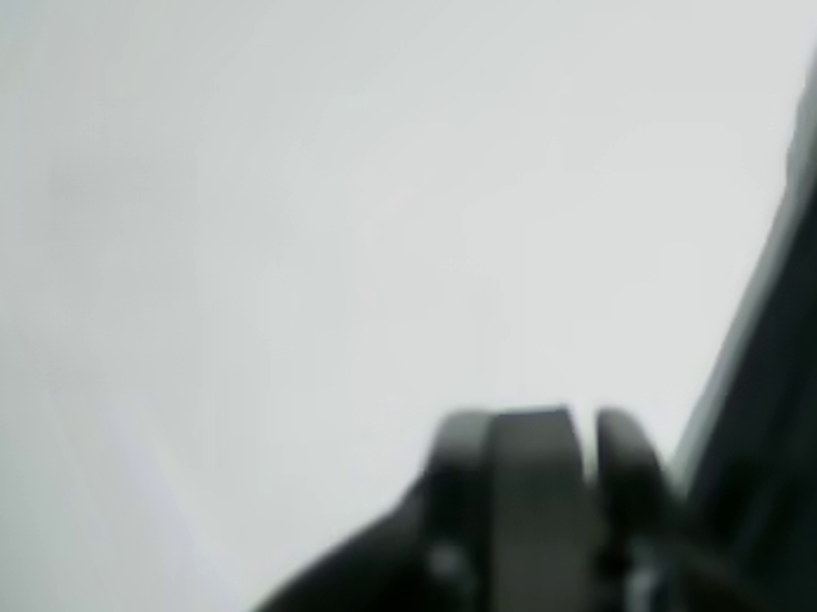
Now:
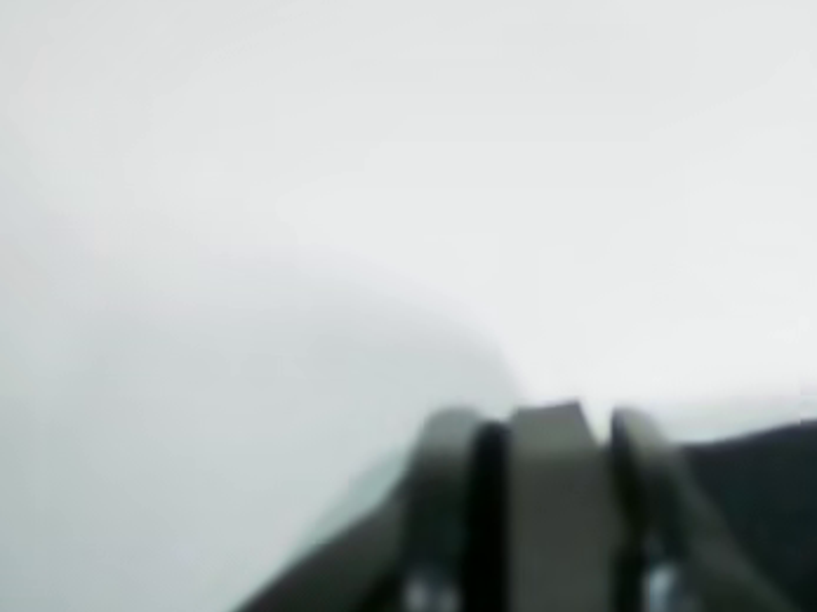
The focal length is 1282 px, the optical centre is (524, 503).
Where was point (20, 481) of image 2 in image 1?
out of view
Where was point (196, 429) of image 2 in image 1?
out of view
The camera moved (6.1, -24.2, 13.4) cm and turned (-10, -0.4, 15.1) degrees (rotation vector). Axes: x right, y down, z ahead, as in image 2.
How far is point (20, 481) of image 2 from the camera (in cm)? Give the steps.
Match in image 1: out of view, so can't triangulate
Estimated depth ≈ 13.5 cm
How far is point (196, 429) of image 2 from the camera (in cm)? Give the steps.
Match in image 1: out of view, so can't triangulate
Estimated depth ≈ 13.4 cm
